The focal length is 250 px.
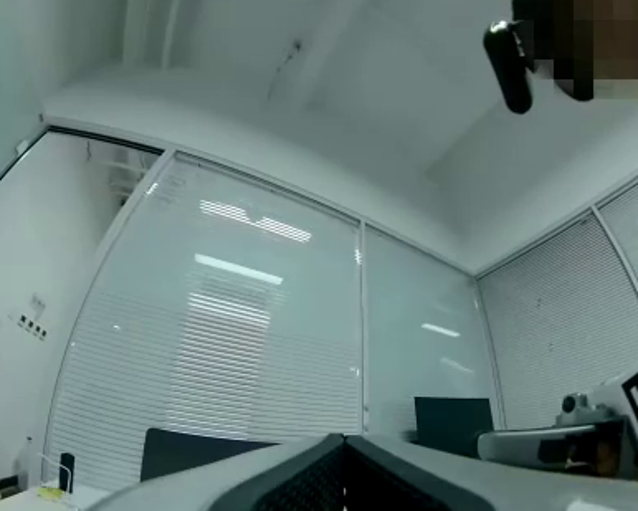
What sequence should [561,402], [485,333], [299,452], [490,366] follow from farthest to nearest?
[485,333], [490,366], [561,402], [299,452]

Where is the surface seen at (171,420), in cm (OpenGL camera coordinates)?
(-54.0, -54.9, -68.8)

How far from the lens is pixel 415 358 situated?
128.5cm

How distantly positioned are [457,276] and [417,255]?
478 mm

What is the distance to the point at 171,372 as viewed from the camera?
78.5 centimetres

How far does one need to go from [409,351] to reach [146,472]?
1.343m

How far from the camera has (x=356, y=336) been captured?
1.210m

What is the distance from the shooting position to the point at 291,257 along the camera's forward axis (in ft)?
4.360

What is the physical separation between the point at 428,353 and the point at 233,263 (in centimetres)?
122.2

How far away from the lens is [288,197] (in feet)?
5.176

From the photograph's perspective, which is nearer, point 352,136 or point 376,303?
point 376,303

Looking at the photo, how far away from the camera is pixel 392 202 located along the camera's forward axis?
206.0cm

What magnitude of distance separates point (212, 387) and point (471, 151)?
10.321 ft

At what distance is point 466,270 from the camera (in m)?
2.035

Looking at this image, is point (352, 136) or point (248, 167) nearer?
point (248, 167)

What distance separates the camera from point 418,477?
53mm

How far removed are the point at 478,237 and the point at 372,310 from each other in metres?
1.536

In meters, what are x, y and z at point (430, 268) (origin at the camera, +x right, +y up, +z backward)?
(0.857, -0.079, -1.820)

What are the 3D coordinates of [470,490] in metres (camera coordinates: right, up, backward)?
(0.040, -0.060, -0.040)

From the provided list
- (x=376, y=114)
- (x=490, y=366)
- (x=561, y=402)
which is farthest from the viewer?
(x=376, y=114)

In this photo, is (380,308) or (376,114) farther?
(376,114)

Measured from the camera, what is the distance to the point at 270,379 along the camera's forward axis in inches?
36.23

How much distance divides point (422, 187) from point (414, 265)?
1.164m
